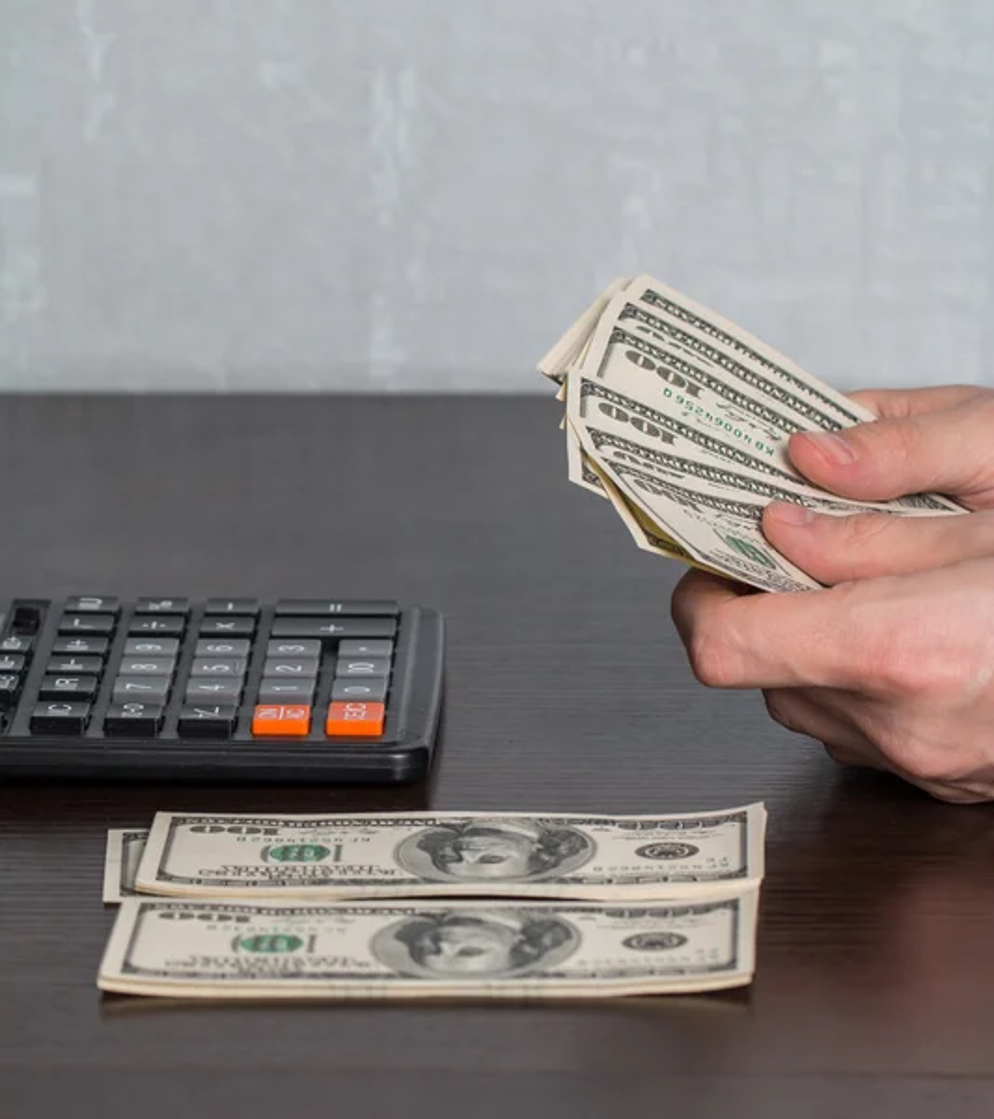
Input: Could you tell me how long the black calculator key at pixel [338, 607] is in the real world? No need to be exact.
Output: Roughly 4cm
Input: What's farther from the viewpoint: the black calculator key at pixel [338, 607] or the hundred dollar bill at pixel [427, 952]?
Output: The black calculator key
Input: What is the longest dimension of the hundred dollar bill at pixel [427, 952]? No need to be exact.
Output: Roughly 15cm
